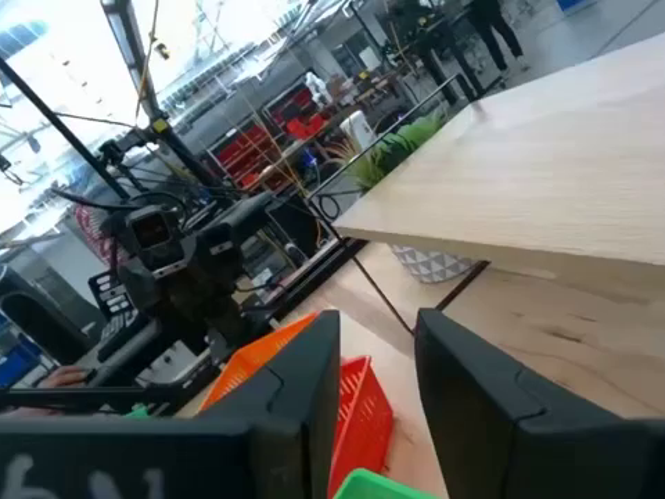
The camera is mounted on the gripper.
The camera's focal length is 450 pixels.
Input: Does pixel (549, 404) appear deeper in the image than pixel (394, 74)?
(A) Yes
(B) No
Output: B
Input: Guess how far pixel (90, 47) is from the lens.
(A) 5.3m
(B) 3.2m
Output: B
Input: How distant is pixel (7, 157) from pixel (434, 31)?
(A) 2.2m
(B) 1.4m
(C) 3.4m
Output: C
Input: Length of the straight line joining pixel (90, 47) and pixel (549, 404)?
(A) 3.9m
(B) 11.6m
(C) 6.7m
Output: A
Input: Which of these is closer to the viewer: pixel (568, 139) or pixel (180, 38)?
(A) pixel (180, 38)
(B) pixel (568, 139)
Output: B
Input: From this vantage point, how far off is pixel (434, 31)?
(A) 5.1m
(B) 3.3m
Output: B
Input: At what distance from the camera does pixel (7, 157) appear?
(A) 1.0m
(B) 3.4m
(C) 1.5m
(D) 2.3m
Output: B
